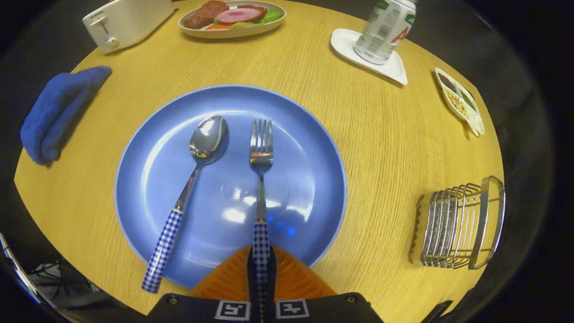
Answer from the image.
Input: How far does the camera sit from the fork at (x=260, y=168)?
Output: Roughly 17.5cm.
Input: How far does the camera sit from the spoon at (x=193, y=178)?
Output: Roughly 15.7cm.
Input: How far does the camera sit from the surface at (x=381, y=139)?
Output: Roughly 21.9cm.
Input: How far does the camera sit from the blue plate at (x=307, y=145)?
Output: Roughly 18.8cm.
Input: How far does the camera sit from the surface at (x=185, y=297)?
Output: Roughly 5.7cm.
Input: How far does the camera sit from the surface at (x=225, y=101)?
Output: Roughly 18.6cm.
